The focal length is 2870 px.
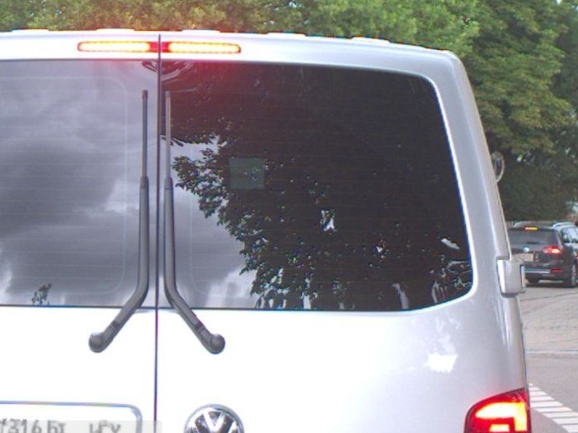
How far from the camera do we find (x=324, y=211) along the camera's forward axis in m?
6.50

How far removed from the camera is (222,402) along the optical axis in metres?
6.42

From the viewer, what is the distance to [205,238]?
652 cm

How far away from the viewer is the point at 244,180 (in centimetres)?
640

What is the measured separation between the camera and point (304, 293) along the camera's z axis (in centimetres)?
651

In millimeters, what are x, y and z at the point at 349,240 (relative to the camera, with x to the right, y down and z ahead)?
(136, 53, 6505)

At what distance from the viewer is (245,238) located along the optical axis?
649cm

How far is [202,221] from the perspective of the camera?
6516mm

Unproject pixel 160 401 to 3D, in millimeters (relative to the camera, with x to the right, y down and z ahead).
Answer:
(-289, 413, 6420)

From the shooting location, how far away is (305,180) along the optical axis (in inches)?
253

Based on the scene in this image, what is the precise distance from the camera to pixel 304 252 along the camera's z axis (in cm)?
649
